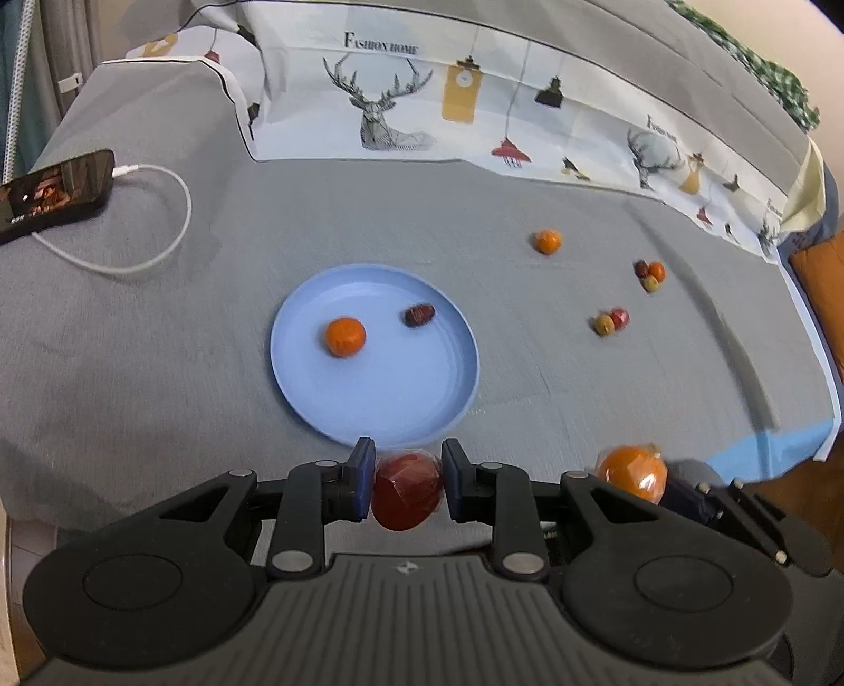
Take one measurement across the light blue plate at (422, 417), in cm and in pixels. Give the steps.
Physical size ≈ 20.0 cm
Edges: (270, 346), (480, 366)
Apparent size = sqrt((480 - 270)^2 + (366 - 346)^2) = 211 px
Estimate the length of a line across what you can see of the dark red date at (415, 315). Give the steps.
Physical size ≈ 3.4 cm
Edges: (403, 319), (435, 311)
Apparent size = sqrt((435 - 403)^2 + (319 - 311)^2) = 33 px
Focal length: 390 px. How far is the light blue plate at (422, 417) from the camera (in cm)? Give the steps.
Depth = focal length * physical size / apparent size = 390 * 20.0 / 211 = 37.0 cm
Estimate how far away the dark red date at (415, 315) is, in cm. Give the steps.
Depth = focal length * physical size / apparent size = 390 * 3.4 / 33 = 40.2 cm
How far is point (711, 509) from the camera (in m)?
0.142
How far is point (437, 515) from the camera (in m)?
0.324
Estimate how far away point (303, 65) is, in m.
0.479
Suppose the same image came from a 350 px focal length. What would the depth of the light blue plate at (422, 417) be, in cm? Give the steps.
Depth = focal length * physical size / apparent size = 350 * 20.0 / 211 = 33.2 cm
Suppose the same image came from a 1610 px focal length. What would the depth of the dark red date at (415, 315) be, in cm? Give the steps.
Depth = focal length * physical size / apparent size = 1610 * 3.4 / 33 = 165.9 cm
